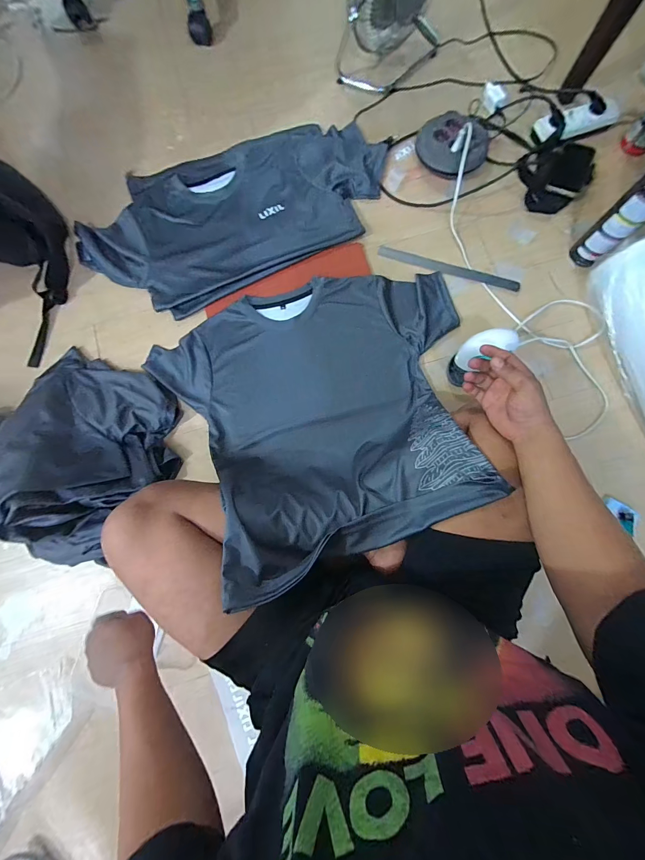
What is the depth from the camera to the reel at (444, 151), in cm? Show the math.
Edge pixels: (414, 144), (489, 144)
True size across the line of sight ≈ 17.6 cm
Apparent size = 489 - 414 = 75 px
Focal length ≈ 310 px
Depth = focal length × true size / apparent size = 310 × 17.6 / 75 = 72.7 cm
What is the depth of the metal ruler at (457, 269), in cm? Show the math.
Edge pixels: (377, 251), (520, 288)
True size across the line of sight ≈ 33.3 cm
Apparent size = √((520 - 377)² + (288 - 251)²) = 148 px
Depth = focal length × true size / apparent size = 310 × 33.3 / 148 = 69.8 cm
